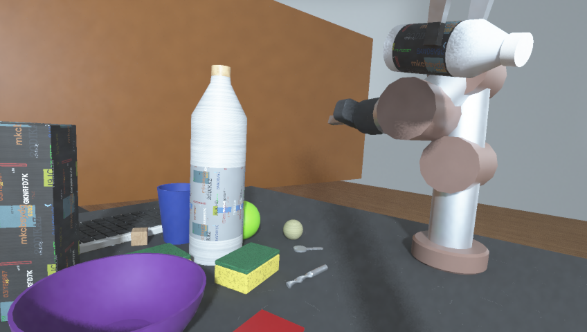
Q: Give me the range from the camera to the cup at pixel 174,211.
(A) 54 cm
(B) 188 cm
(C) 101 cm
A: A
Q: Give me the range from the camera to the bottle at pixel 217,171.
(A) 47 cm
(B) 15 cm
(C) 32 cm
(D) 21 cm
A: A
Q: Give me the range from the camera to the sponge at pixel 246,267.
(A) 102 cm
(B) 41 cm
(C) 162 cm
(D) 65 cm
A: B
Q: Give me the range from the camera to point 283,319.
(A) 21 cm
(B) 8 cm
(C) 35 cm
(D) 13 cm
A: C
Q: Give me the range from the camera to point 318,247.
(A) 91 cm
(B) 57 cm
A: B
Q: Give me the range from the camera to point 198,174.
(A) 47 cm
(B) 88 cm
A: A
